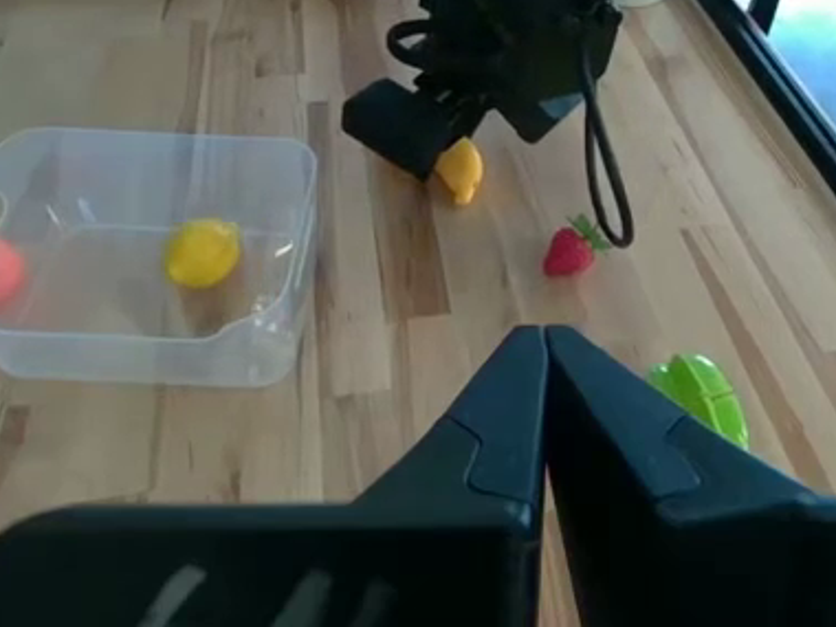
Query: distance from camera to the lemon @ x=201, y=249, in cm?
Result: 45.0 centimetres
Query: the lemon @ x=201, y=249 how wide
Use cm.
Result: 4.5 centimetres
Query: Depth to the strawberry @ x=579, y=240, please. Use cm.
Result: 48.6 centimetres
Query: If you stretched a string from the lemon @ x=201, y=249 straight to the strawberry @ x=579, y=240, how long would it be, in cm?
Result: 24.6 centimetres
